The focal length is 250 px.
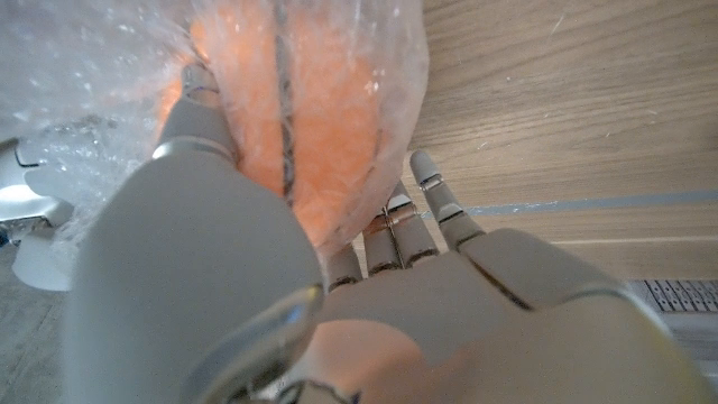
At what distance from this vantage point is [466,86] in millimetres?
155

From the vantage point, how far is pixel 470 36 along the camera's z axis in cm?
13.2

